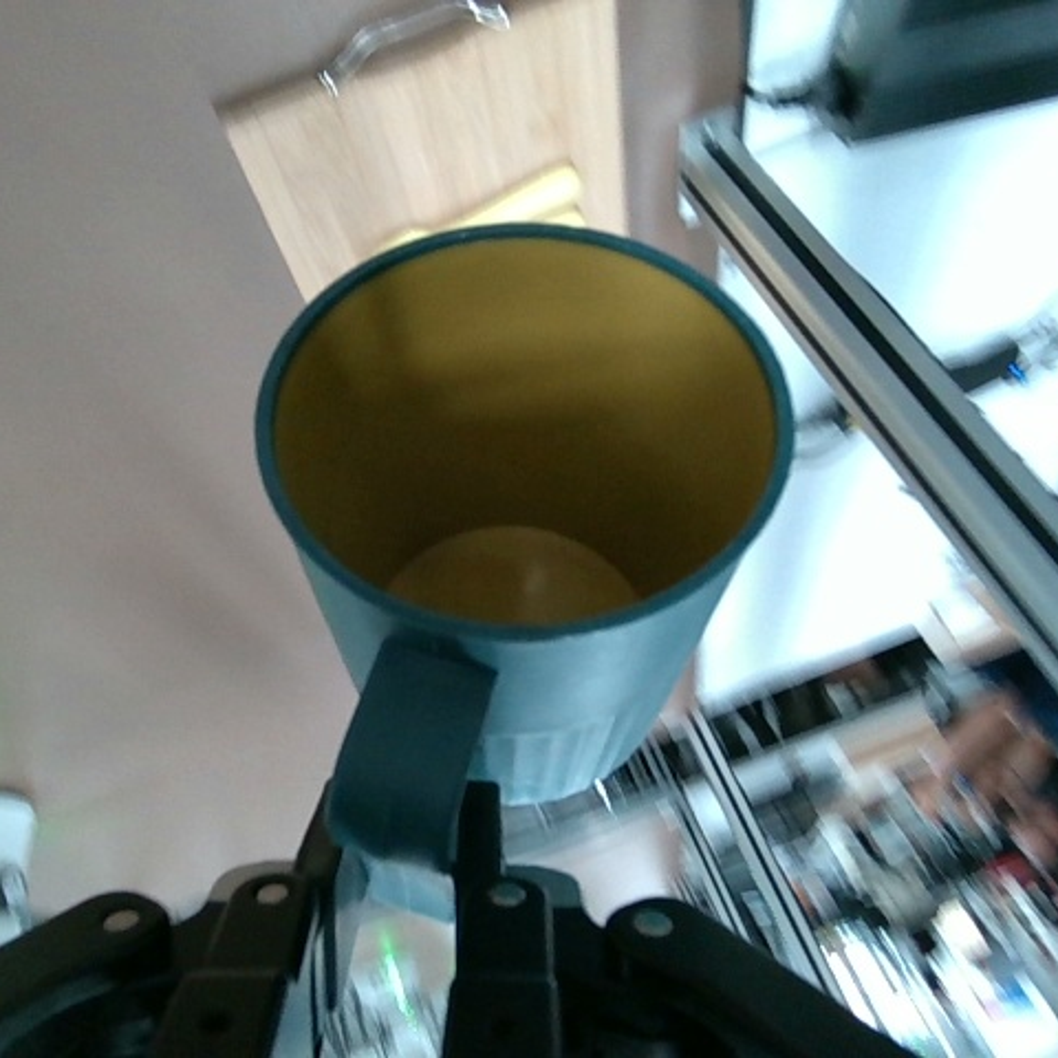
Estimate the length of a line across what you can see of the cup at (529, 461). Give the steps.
True size ≈ 11.1 cm
Endpoints: (484, 228), (592, 784)
Size in the image = sqrt((592 - 484)^2 + (784 - 228)^2) = 566 px
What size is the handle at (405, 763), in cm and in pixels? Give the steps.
True size ≈ 3.0 cm
Endpoints: (383, 859), (431, 653)
Size in the image = sqrt((431 - 383)^2 + (859 - 653)^2) = 212 px
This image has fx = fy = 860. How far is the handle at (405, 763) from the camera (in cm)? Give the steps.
Depth = focal length * true size / size in the image = 860 * 3.0 / 212 = 12.2 cm
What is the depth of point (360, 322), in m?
0.16
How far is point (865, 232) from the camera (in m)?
0.74
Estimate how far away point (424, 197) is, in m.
0.56
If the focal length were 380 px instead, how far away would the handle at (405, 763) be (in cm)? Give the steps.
Depth = focal length * true size / size in the image = 380 * 3.0 / 212 = 5.4 cm
